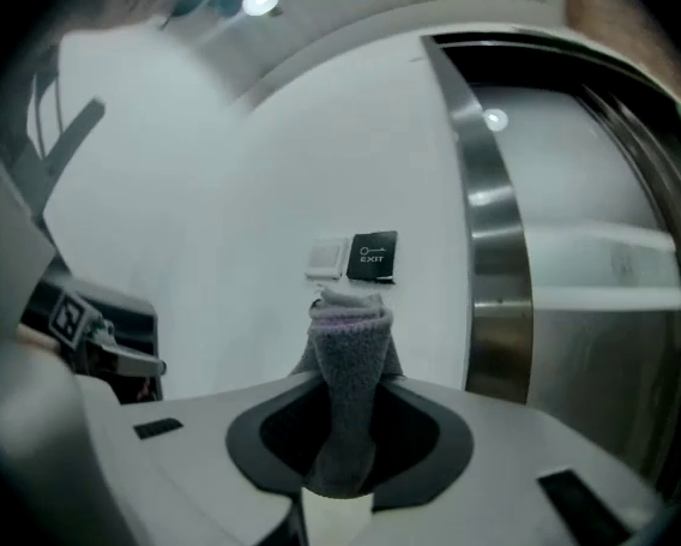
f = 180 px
Input: What is the depth separation between the point at x=386, y=297 and the point at x=335, y=287, the farther of the two?
A: 3.5 cm B: 8.5 cm C: 13.3 cm D: 5.5 cm
Output: D: 5.5 cm
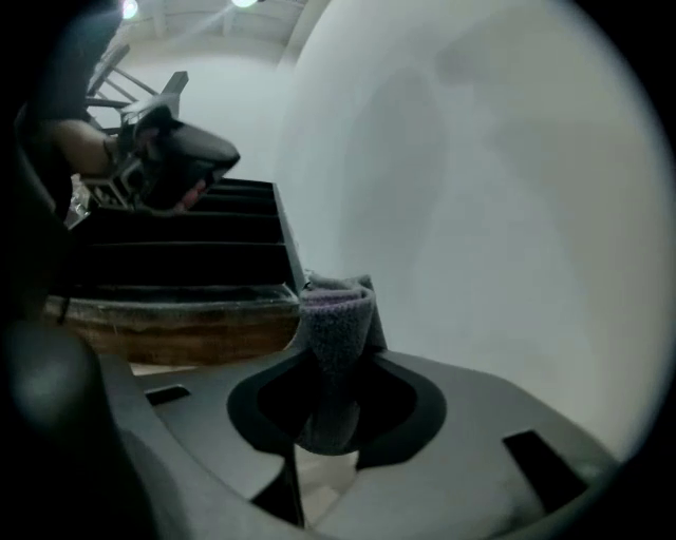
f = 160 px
Input: What is the depth separation between the point at x=396, y=375 and the point at x=207, y=359, the farther of the two?
A: 43.1 cm B: 23.4 cm C: 145.9 cm D: 79.2 cm
Output: B: 23.4 cm
